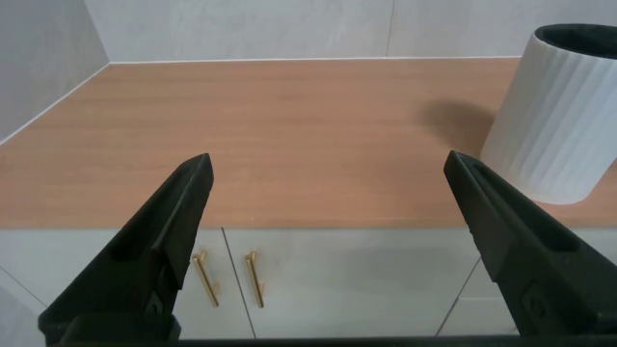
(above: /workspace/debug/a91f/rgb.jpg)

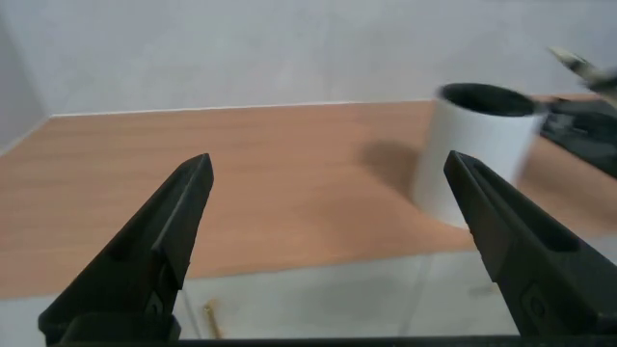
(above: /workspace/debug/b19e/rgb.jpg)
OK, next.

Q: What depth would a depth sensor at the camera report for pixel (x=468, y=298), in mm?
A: around 651 millimetres
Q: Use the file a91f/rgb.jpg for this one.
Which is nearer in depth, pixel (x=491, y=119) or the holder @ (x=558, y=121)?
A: the holder @ (x=558, y=121)
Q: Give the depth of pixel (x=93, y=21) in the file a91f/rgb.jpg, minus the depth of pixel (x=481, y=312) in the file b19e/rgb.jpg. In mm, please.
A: 107 millimetres
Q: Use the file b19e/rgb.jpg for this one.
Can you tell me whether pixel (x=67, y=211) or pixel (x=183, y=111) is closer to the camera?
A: pixel (x=67, y=211)
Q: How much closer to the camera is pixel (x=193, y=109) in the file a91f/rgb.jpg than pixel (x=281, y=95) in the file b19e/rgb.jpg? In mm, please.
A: 283 millimetres
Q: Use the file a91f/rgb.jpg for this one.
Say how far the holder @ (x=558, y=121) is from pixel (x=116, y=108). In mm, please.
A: around 796 millimetres
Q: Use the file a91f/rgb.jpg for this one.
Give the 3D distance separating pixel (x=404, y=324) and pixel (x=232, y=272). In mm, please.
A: around 424 millimetres
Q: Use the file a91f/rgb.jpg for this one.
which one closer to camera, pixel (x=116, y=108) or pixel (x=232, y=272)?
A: pixel (x=232, y=272)
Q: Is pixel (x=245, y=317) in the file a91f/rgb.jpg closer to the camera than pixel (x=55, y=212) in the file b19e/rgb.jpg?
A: no
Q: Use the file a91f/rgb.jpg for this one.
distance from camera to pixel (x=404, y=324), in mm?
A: around 701 millimetres
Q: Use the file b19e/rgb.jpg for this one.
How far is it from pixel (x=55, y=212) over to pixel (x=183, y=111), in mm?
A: around 463 millimetres
